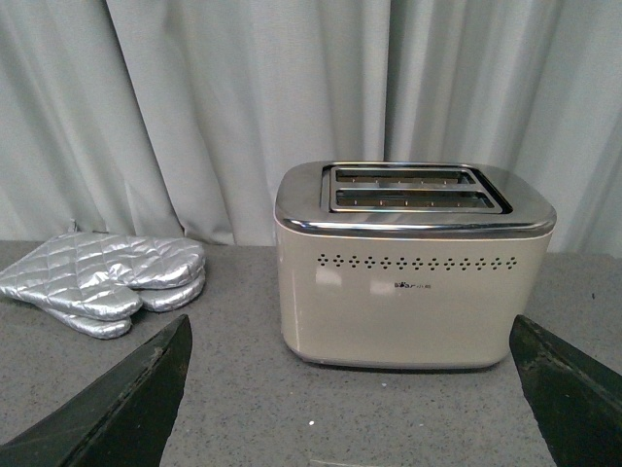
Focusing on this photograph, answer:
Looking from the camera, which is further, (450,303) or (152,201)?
(152,201)

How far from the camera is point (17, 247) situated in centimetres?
62.6

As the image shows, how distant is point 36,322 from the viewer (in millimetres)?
477

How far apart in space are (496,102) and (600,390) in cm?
52.1

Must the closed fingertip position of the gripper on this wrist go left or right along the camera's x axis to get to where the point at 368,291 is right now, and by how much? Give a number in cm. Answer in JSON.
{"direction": "right", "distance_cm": 4.3}

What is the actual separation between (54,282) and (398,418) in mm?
442

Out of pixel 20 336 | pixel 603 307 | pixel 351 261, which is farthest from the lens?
pixel 603 307

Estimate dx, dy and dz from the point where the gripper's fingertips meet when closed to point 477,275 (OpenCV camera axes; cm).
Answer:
(13.5, 1.0, 23.2)

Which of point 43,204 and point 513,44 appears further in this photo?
point 43,204

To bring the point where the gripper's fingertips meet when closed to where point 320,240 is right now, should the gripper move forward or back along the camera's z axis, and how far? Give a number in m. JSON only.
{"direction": "forward", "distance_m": 0.220}

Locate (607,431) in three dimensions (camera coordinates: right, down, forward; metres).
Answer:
(0.054, 0.035, 0.070)

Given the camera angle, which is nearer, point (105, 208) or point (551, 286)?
point (551, 286)

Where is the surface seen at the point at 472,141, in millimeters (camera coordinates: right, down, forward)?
(231, -138, 552)

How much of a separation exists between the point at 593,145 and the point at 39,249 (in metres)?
0.783

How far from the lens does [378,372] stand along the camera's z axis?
40.8 cm

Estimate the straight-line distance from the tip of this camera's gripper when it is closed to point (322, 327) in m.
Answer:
0.281

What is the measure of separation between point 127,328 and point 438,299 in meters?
0.354

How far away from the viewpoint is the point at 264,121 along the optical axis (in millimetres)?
515

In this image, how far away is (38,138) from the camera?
21.64 inches

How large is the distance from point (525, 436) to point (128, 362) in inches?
15.29

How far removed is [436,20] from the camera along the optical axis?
1.535 ft

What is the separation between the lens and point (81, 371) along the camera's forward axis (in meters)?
0.414

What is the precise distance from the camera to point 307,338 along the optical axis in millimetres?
387

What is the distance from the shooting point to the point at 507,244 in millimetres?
317

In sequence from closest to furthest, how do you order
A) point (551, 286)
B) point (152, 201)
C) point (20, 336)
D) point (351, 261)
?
point (351, 261), point (20, 336), point (551, 286), point (152, 201)

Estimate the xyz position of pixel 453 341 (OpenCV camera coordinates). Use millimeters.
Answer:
(137, 100, 374)

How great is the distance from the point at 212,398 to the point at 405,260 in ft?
0.764
